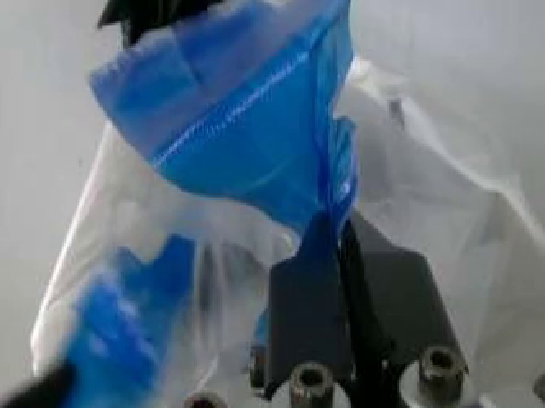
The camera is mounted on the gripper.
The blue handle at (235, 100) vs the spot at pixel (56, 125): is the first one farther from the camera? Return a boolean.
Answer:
False
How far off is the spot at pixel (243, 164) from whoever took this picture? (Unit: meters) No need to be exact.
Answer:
The spot at pixel (243, 164) appears at a camera distance of 0.13 meters.
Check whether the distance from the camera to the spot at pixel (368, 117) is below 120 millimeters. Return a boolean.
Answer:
False
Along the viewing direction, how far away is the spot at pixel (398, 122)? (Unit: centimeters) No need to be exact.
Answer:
Along the camera's viewing axis, the spot at pixel (398, 122) is 26 centimeters out.
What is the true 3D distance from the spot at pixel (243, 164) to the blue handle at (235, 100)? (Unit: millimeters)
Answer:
The spot at pixel (243, 164) and the blue handle at (235, 100) are 12 millimeters apart.
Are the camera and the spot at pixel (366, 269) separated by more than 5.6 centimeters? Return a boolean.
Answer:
True
